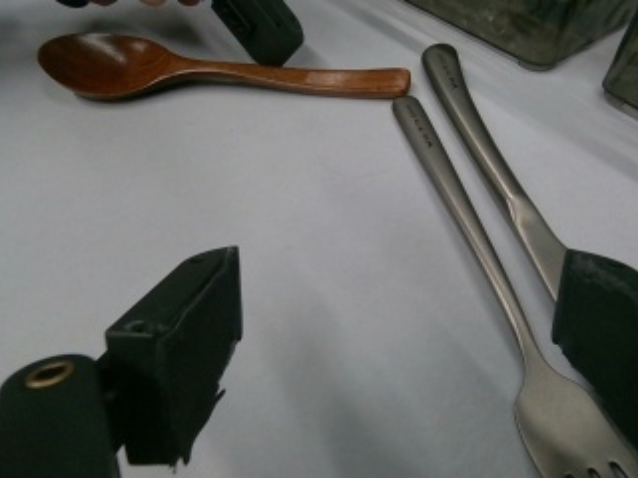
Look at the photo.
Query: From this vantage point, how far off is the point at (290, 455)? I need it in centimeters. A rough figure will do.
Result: Approximately 11 centimeters.
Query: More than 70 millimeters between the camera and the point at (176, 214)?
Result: Yes.
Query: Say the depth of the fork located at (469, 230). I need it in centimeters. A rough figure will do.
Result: Approximately 15 centimeters.
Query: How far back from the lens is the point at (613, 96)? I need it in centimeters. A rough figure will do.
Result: Approximately 17 centimeters.
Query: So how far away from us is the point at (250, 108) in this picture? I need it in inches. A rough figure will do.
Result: Approximately 8 inches.
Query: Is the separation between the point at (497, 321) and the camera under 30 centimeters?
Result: Yes.
